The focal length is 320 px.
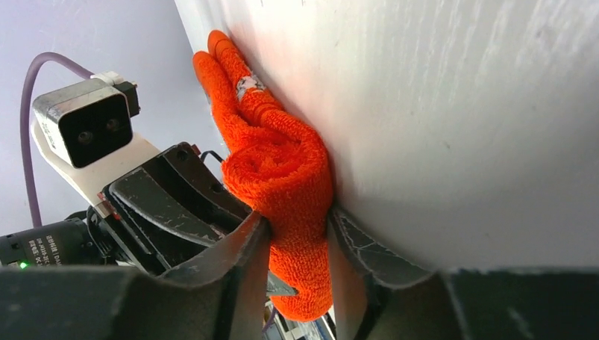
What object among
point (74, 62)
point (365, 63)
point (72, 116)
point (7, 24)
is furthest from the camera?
point (74, 62)

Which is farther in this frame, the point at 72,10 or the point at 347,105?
the point at 72,10

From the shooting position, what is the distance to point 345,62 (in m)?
0.09

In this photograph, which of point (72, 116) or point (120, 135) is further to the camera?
point (120, 135)

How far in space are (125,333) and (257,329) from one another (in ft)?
0.21

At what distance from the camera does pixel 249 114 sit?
16.3 cm

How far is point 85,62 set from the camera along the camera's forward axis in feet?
1.84

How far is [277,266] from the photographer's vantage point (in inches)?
5.66

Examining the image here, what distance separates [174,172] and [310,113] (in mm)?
118

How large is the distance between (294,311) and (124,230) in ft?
0.39

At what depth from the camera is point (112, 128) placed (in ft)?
0.66

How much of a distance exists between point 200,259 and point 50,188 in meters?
0.77

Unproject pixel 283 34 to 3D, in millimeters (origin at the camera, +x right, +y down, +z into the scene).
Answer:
(-6, -51, 121)

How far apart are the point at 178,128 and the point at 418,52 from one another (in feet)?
2.39

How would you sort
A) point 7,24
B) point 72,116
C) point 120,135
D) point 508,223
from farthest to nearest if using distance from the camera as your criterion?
1. point 7,24
2. point 120,135
3. point 72,116
4. point 508,223

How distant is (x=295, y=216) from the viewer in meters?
0.12

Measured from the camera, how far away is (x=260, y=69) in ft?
0.56

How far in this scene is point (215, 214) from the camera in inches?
7.91

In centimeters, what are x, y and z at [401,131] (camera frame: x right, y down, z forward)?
(2.4, -0.9, 7.5)

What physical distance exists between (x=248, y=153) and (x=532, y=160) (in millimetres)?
105

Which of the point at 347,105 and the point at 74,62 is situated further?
the point at 74,62

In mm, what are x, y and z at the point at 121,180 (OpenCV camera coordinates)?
(-103, 6, 188)

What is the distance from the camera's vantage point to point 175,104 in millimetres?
685
